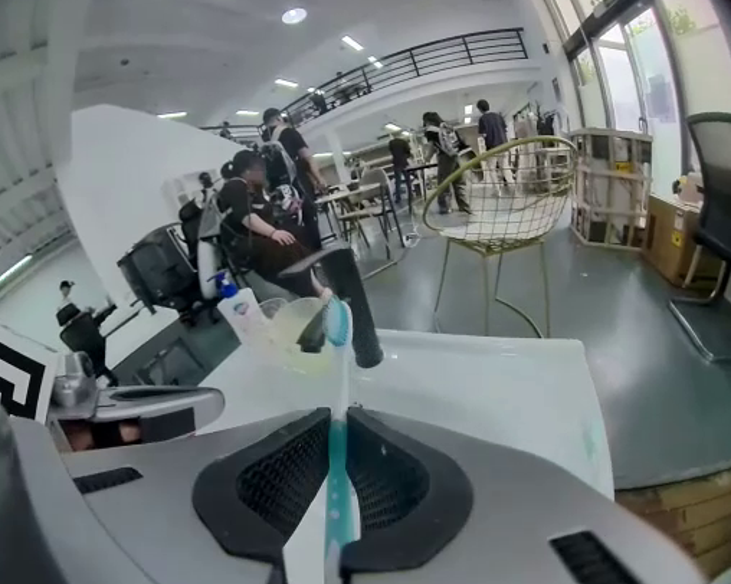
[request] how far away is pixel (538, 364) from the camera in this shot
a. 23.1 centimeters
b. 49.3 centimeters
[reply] a
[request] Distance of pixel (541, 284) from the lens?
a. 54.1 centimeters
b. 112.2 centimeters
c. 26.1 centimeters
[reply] b
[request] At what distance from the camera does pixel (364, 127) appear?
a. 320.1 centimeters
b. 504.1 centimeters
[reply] b
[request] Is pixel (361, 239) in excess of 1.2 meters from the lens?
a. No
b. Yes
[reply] b
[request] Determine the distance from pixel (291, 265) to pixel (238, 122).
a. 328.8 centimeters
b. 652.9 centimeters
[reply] b
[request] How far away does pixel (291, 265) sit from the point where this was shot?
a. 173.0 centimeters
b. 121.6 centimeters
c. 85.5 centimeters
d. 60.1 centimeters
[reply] b
